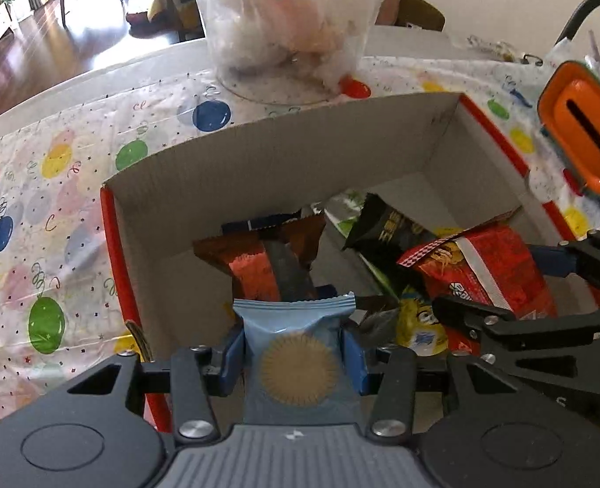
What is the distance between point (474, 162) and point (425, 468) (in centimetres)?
25.2

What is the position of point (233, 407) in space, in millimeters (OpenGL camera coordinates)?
(-46, -113, -206)

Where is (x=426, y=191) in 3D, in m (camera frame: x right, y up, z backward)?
(0.124, 0.052, -0.303)

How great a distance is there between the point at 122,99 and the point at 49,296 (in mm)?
263

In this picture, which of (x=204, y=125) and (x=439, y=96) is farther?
(x=204, y=125)

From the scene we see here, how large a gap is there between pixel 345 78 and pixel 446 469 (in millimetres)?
394

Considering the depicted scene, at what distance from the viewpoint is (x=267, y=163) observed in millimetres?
224

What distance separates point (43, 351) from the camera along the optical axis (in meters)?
0.209

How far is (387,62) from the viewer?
0.420 m

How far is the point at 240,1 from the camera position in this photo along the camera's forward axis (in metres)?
0.243

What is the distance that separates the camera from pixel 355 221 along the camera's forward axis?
261 mm

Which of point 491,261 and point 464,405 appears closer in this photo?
point 464,405

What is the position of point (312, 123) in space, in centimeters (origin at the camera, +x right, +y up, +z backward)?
(0.8, 7.9, -20.7)

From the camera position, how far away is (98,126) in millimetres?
325

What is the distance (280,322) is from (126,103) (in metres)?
0.362

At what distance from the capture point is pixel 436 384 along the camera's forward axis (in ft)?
0.294

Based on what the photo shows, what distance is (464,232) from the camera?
18.7cm

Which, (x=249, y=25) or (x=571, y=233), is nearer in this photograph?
(x=571, y=233)

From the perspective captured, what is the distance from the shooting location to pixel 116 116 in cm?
33.4

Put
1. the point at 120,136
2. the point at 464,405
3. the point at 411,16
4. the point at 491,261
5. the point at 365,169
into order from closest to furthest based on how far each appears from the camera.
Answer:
the point at 464,405
the point at 491,261
the point at 365,169
the point at 120,136
the point at 411,16

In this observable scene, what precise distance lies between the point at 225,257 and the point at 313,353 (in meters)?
0.084

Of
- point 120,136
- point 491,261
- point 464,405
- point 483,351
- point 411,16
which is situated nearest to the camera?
point 464,405

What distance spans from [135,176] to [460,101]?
0.824ft
